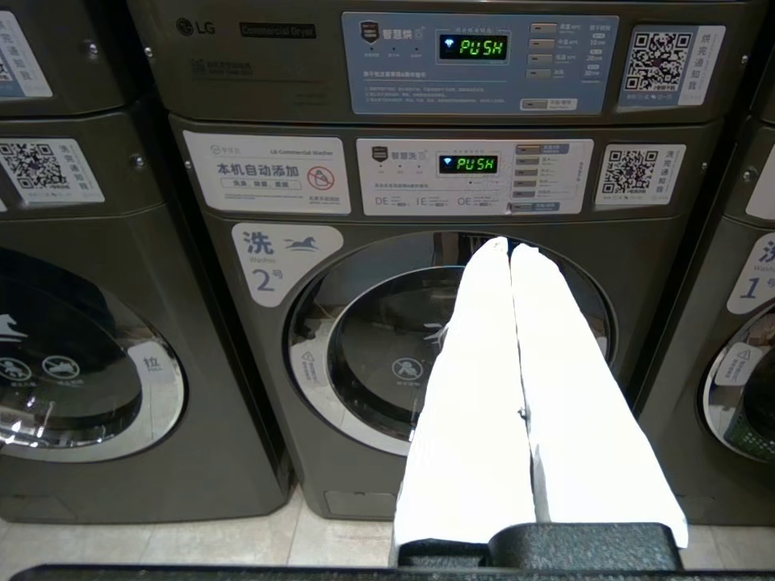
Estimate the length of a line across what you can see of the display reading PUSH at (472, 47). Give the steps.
Actual size: about 7.0 cm
Endpoints: (439, 47), (507, 47)
Apparent size = 507 - 439 = 68 px
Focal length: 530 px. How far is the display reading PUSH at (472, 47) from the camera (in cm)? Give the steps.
Depth = focal length * actual size / apparent size = 530 * 7.0 / 68 = 54.6 cm
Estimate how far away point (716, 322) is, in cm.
82.2
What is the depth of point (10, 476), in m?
1.071
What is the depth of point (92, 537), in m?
1.201
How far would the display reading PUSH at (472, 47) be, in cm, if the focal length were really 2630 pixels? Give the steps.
Depth = focal length * actual size / apparent size = 2630 * 7.0 / 68 = 270.7 cm
